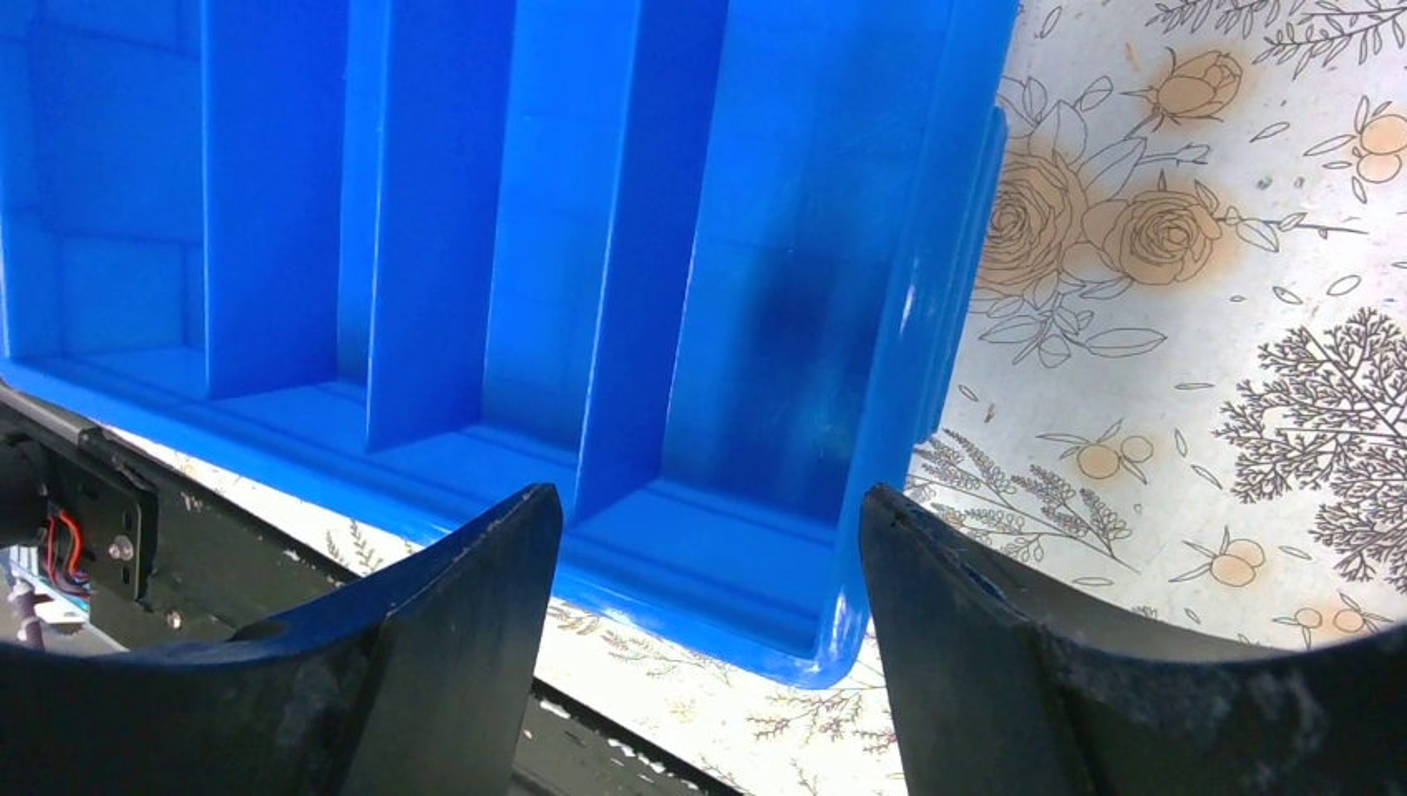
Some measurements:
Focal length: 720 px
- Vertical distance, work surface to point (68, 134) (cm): 6
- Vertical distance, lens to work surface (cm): 24
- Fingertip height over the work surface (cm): 11
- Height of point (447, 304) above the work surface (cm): 3
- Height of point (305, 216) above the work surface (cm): 2
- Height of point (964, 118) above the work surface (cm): 8
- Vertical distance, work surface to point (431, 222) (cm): 4
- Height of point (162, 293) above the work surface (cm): 4
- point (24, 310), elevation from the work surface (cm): 8
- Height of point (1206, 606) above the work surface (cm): 0
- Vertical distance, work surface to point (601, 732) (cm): 0
